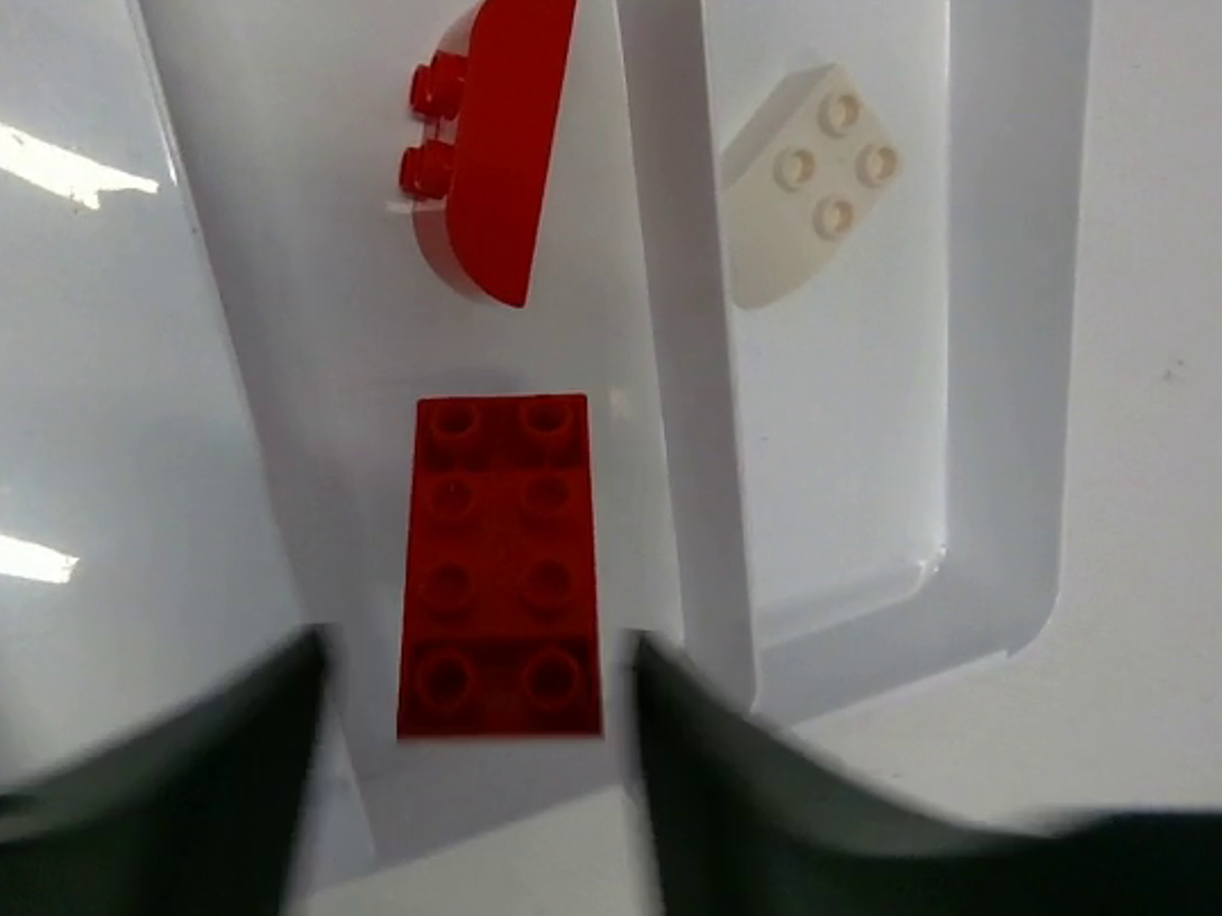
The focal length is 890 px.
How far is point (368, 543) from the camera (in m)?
0.215
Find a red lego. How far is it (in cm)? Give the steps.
Location: (502, 622)
Edge pixels: (406, 566), (595, 566)
Apparent span = 595 - 406 = 189 px
Real span ≈ 3.2 cm
Depth = focal length * real span / apparent span = 890 * 3.2 / 189 = 15.1 cm
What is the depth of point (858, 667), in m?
0.247
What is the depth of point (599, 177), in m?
0.205
